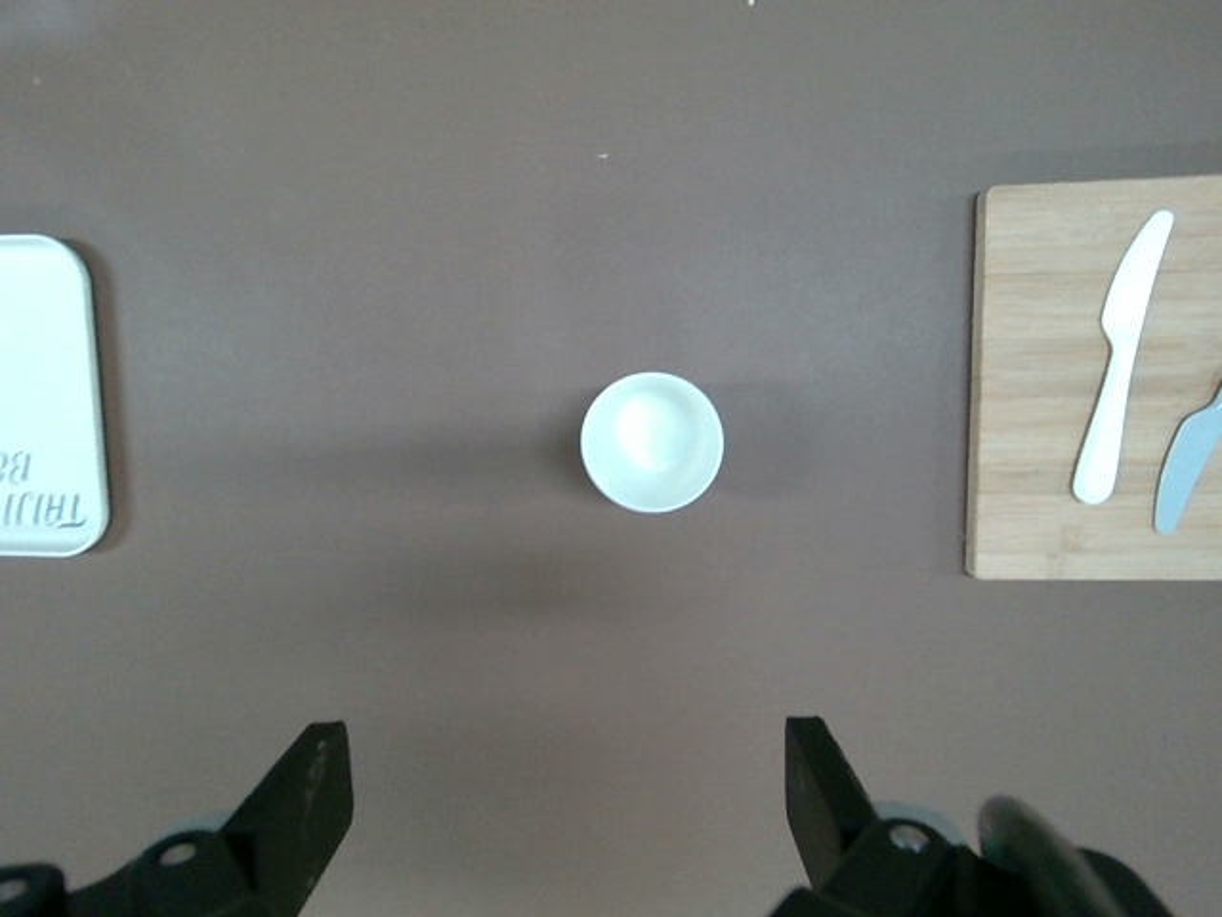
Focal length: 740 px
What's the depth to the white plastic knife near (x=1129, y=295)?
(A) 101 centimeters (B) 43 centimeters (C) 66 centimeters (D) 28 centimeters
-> B
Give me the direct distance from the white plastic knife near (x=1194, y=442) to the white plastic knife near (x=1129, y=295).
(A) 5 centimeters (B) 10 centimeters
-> B
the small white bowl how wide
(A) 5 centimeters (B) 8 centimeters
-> B
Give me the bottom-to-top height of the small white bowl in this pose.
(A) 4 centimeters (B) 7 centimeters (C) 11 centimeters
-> B
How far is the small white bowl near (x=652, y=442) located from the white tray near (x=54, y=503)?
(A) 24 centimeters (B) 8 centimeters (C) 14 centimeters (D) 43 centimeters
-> D
